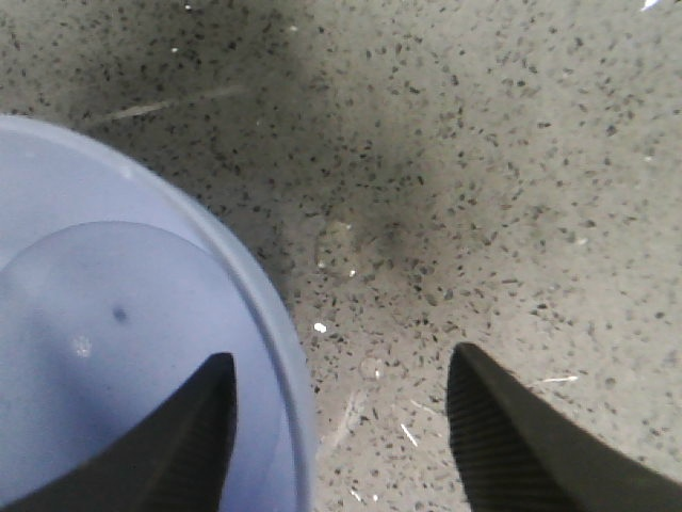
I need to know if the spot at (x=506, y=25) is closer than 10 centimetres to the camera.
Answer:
No
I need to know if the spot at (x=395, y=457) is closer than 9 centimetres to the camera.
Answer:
No
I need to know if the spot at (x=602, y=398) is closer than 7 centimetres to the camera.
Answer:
No
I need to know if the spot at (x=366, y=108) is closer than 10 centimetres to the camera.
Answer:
No
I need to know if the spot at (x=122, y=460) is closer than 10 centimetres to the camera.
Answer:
Yes
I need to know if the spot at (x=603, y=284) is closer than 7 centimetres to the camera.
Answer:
No
